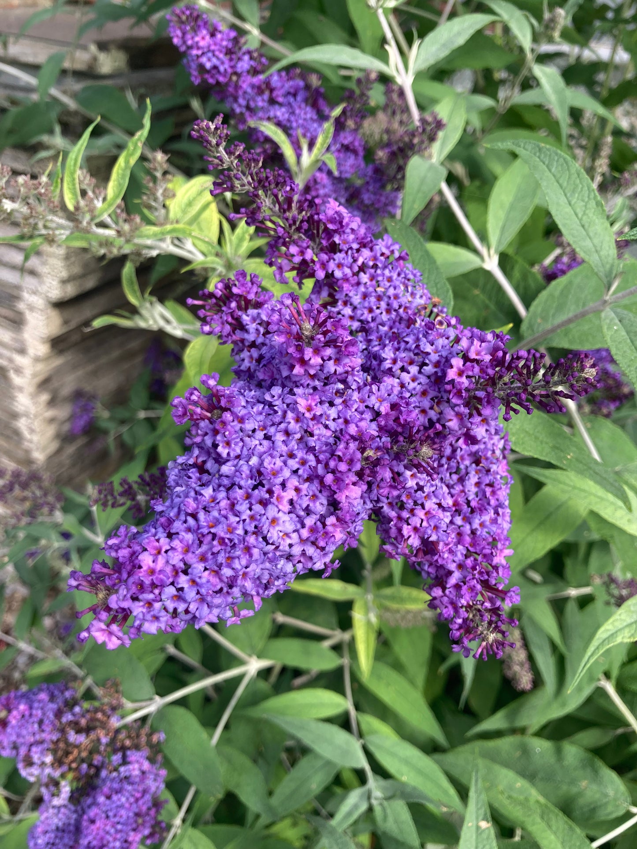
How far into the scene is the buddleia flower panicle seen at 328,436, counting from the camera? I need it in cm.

Close to 27.2 centimetres.

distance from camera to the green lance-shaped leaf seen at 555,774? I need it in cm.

It's about 39.6 centimetres away.

